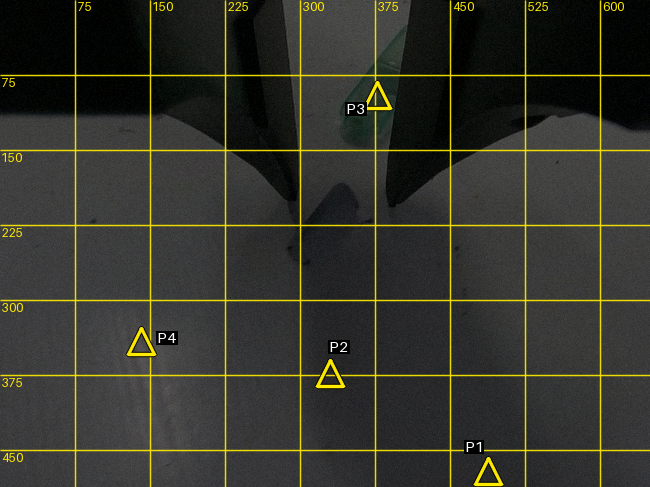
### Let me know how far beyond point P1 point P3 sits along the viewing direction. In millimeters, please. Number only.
68

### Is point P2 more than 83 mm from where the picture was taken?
yes

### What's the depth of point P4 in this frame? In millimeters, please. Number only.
117

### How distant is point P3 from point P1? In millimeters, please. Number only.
140

